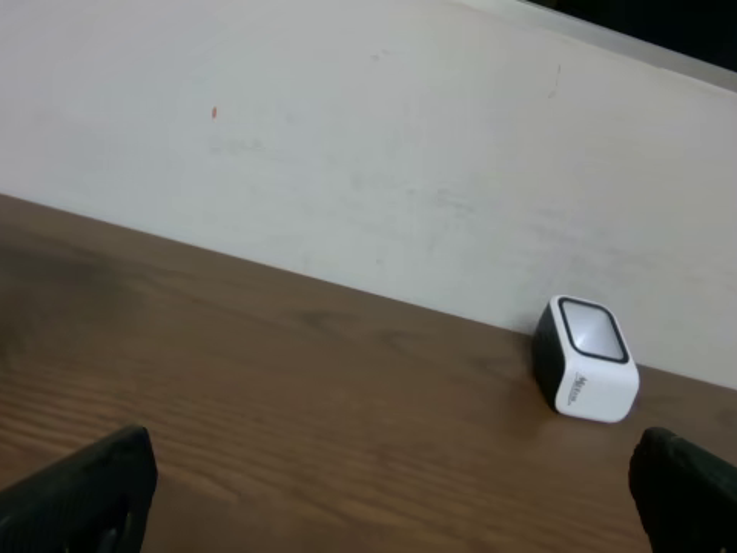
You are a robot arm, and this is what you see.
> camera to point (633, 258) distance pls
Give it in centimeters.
59.5 centimeters
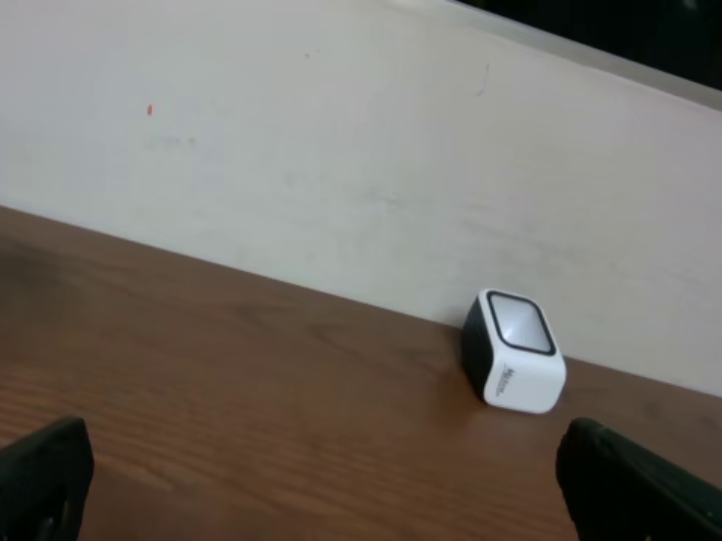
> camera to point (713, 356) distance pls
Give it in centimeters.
71.4 centimeters
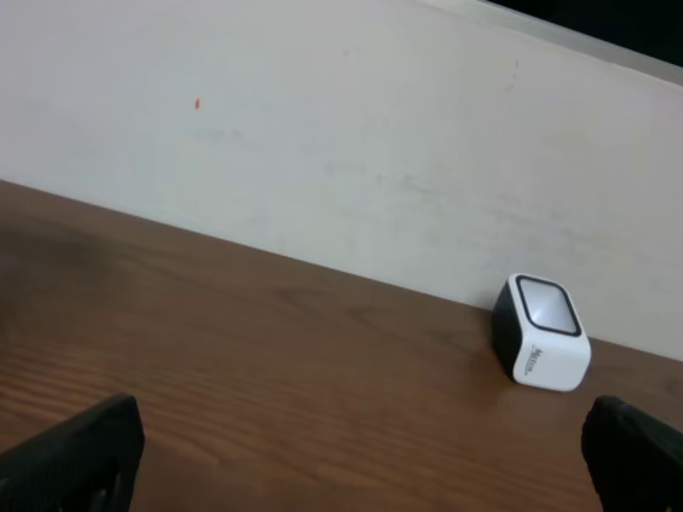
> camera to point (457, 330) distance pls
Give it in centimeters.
57.6 centimeters
